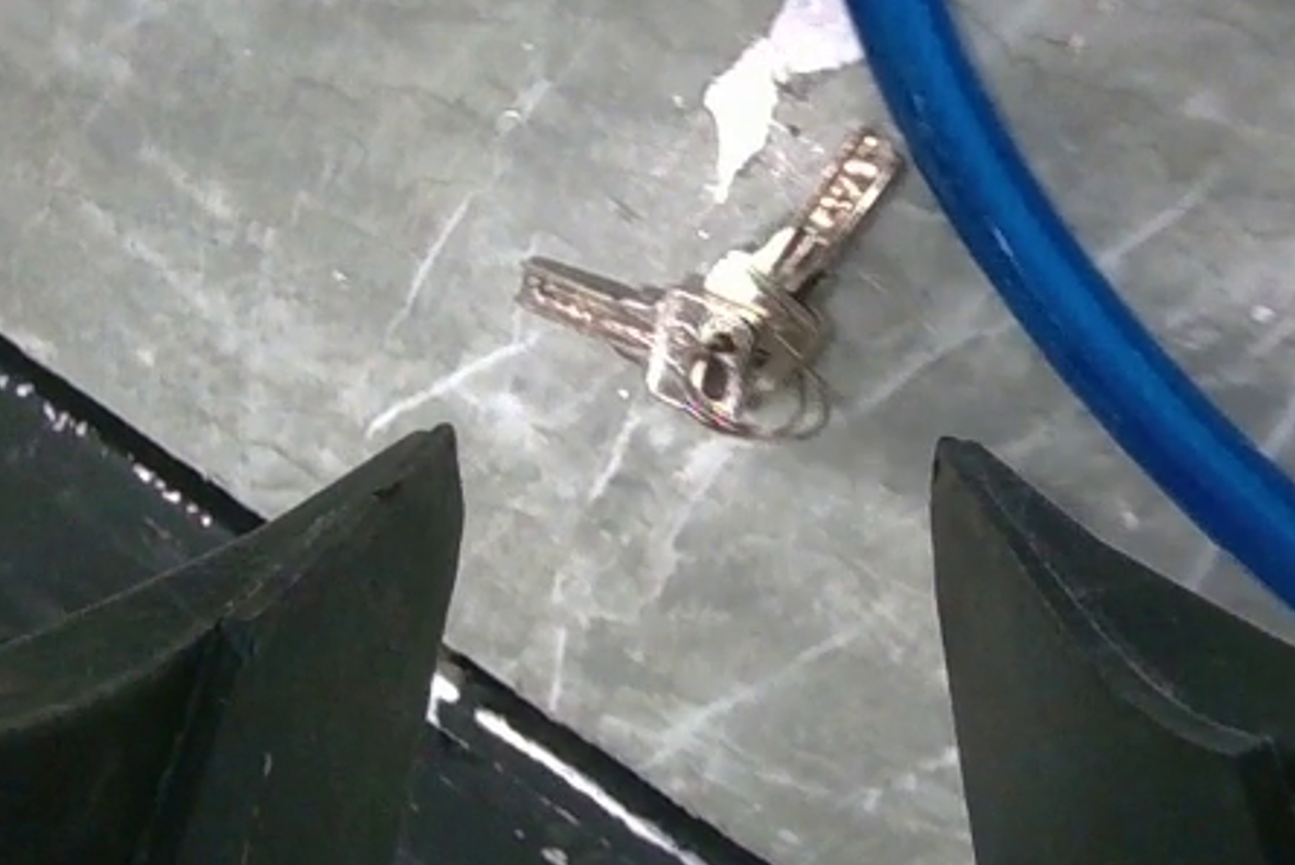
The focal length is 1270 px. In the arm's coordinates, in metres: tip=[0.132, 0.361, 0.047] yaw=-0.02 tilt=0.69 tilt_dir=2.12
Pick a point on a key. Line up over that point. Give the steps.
Key: at (720, 307)
Spot straight below the gripper: (802, 365)
Error right in the picture ≈ -0.013 m
Error up in the picture ≈ 0.007 m
Picture right, in the arm's axes = (cos(yaw), sin(yaw)) = (cos(-0.02), sin(-0.02)) = (1.000, -0.020)
Picture up, in the arm's axes = (-sin(yaw), cos(yaw)) = (0.020, 1.000)
Move = error right · picture right + error up · picture up = -0.013 · (1.000, -0.020) + 0.007 · (0.020, 1.000) = (-0.013, 0.007) m
New position = tip + move = (0.132, 0.361) + (-0.013, 0.007) = (0.119, 0.368) m
Distance to move = √((-0.013)² + 0.007²) = 0.015 m
Lined up to begin with (within 0.02 m)? 0.015 < 0.02, so yes
